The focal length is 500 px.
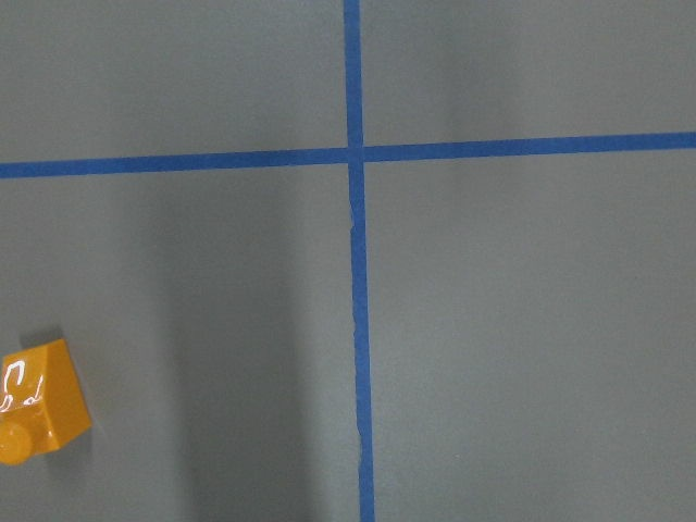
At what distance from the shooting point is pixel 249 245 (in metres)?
0.326

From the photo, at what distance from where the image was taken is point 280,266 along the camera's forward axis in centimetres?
32.6

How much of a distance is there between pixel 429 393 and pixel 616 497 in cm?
14.3

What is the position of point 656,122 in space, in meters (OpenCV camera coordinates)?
(0.189, -0.084, 0.309)

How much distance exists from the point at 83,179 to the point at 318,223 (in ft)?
0.510

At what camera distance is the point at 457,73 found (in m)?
0.311

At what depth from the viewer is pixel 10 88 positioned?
12.69 inches

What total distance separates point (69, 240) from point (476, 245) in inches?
10.46

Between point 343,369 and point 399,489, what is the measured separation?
9.1cm

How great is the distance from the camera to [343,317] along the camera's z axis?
0.328 metres

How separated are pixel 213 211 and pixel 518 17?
22.4cm

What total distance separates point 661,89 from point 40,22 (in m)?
0.390

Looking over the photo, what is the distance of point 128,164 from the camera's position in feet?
1.063

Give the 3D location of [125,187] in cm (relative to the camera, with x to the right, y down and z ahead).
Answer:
(-14.5, -4.7, 32.6)

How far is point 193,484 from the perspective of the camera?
0.342 metres

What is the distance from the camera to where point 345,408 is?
0.333 meters

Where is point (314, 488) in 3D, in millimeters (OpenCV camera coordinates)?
(-23, 155, 339)

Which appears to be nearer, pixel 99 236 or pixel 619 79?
pixel 619 79

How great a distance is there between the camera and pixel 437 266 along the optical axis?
1.058 feet
